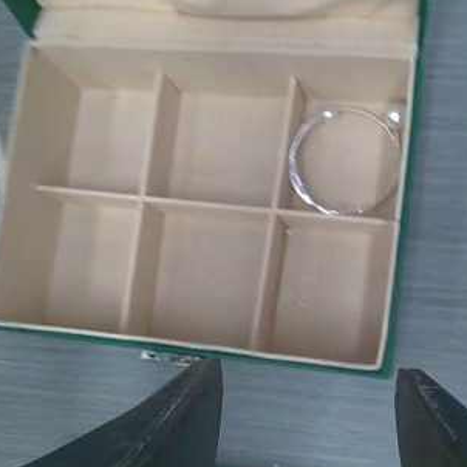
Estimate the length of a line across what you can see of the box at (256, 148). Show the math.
True size ≈ 23.1 cm
Endpoints: (10, 137), (408, 156)
Size in the image = sqrt((408 - 10)^2 + (156 - 137)^2) = 398 px
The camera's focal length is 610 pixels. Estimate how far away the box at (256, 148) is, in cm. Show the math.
Distance from the camera = focal length * true size / size in the image = 610 * 23.1 / 398 = 35.4 cm
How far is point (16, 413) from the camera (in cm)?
39.0
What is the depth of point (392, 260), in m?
0.302
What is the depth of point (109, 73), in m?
0.375
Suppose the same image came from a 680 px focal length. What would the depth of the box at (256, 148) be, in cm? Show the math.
Distance from the camera = focal length * true size / size in the image = 680 * 23.1 / 398 = 39.5 cm
